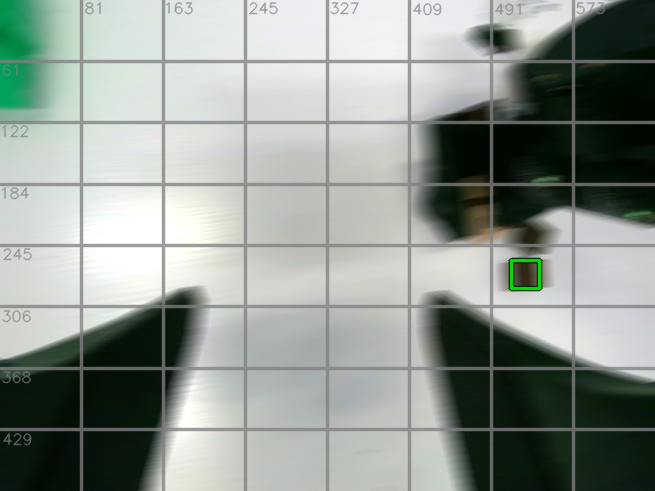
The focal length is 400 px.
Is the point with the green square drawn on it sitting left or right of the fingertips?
right

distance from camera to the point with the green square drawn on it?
0.412 metres

